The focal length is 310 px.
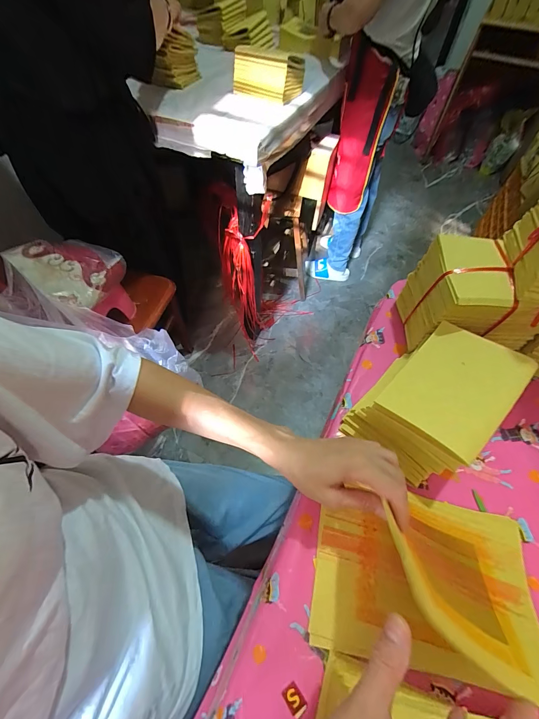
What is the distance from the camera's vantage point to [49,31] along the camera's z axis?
57.6cm

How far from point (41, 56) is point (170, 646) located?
1.07 metres

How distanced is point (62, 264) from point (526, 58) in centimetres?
256.5

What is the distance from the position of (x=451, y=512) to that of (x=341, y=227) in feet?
4.21

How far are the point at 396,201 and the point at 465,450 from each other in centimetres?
198.3

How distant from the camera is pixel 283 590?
0.33m

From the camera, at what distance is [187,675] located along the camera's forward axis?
1.259 feet

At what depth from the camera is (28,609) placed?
0.25m

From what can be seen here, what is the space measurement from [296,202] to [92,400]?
3.689ft

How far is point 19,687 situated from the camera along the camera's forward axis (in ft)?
0.77

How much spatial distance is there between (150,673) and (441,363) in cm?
51.9

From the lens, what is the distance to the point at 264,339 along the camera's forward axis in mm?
1423

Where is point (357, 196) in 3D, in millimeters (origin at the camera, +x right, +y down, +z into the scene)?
(365, -677, 1272)

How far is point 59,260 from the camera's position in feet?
2.53

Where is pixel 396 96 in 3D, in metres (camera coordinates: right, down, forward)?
(0.409, -0.848, 0.988)

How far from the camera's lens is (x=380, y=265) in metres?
1.67

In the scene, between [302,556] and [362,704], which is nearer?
[362,704]

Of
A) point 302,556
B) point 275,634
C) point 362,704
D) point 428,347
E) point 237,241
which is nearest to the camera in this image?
point 362,704

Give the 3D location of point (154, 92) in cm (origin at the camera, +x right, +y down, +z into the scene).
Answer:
(-34.2, -79.8, 91.6)

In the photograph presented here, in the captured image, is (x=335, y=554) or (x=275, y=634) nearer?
(x=275, y=634)

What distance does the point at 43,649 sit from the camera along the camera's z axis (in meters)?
0.26

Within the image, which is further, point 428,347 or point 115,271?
point 115,271

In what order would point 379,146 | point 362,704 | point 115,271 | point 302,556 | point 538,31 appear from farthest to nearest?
point 538,31 > point 379,146 > point 115,271 > point 302,556 > point 362,704
